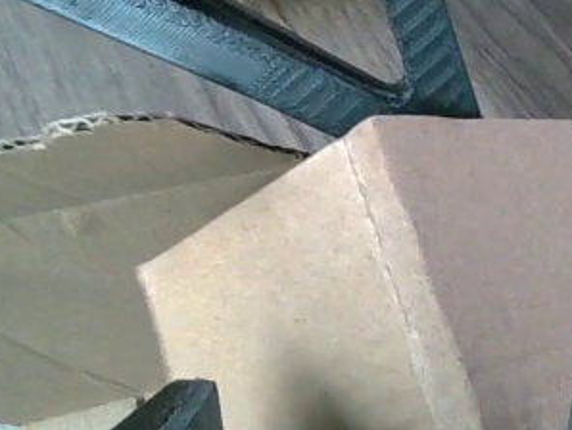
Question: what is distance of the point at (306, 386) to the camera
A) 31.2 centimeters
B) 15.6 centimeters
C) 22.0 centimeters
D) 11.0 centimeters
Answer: D

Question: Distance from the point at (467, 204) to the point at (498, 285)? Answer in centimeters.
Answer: 1.3 centimeters

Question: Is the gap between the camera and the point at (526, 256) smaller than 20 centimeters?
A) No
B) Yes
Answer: B

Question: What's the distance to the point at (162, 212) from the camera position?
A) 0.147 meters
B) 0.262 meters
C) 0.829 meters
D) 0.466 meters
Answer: A

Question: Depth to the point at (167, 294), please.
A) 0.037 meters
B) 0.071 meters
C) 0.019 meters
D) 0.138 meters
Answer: D

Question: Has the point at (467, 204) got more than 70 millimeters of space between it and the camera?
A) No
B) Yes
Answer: B

